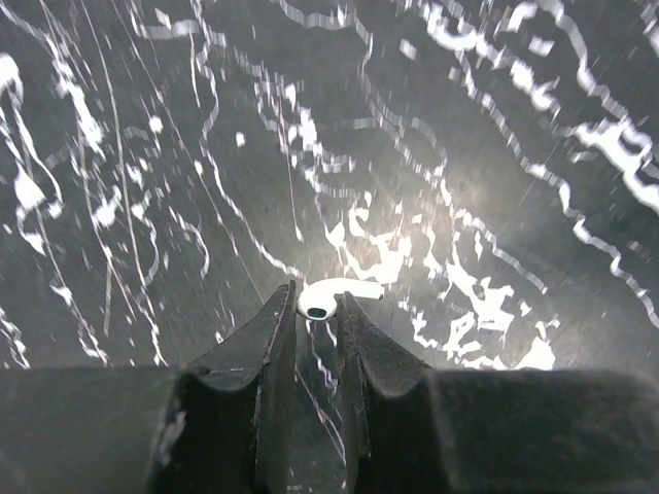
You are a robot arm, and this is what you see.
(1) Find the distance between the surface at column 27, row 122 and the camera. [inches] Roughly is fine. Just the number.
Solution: 9
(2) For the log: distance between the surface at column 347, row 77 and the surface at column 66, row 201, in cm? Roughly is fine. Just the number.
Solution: 17
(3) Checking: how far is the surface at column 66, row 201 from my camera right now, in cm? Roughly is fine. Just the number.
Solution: 22
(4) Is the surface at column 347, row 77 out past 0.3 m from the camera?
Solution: no
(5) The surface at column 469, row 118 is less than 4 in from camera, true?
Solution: no
